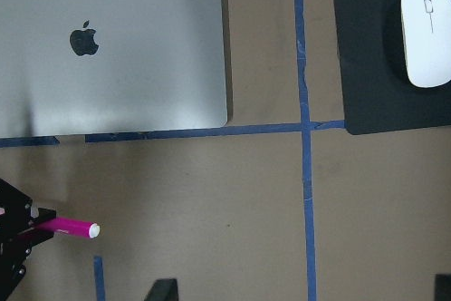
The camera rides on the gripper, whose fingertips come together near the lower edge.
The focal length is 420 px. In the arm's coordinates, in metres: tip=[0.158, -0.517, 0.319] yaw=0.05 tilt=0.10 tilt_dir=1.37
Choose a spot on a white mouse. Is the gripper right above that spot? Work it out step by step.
White mouse: pixel (428, 15)
Spot straight below the gripper: (278, 185)
Error right in the image ≈ 0.160 m
Error up in the image ≈ 0.179 m
Image right, in the arm's axes = (cos(yaw), sin(yaw)) = (cos(0.05), sin(0.05)) = (0.999, 0.050)
Image up, in the arm's axes = (-sin(yaw), cos(yaw)) = (-0.050, 0.999)
Move = error right × image right + error up × image up = 0.160 × (0.999, 0.050) + 0.179 × (-0.050, 0.999) = (0.151, 0.187) m
New position = tip + move = (0.158, -0.517) + (0.151, 0.187) = (0.309, -0.330) m
Distance to move = √(0.151² + 0.187²) = 0.240 m
Lined up (within 0.02 m)? 0.240 ≥ 0.02, so no
